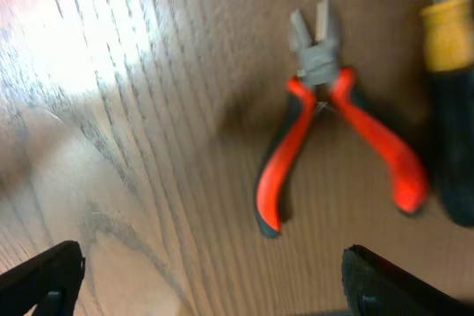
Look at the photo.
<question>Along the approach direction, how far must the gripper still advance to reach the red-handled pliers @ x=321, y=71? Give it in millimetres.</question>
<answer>Estimated 45 mm.</answer>
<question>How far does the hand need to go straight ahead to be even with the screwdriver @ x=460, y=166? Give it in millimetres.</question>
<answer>32 mm along the approach axis.</answer>
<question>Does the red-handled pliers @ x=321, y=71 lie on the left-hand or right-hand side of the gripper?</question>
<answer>The red-handled pliers @ x=321, y=71? right.</answer>
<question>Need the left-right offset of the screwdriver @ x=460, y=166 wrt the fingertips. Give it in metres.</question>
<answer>0.102 m right to line up with the screwdriver @ x=460, y=166.</answer>
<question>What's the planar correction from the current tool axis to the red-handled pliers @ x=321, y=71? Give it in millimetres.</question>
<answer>The alignment correction needed for the red-handled pliers @ x=321, y=71 in the gripper frame is 43 mm right and 54 mm up.</answer>
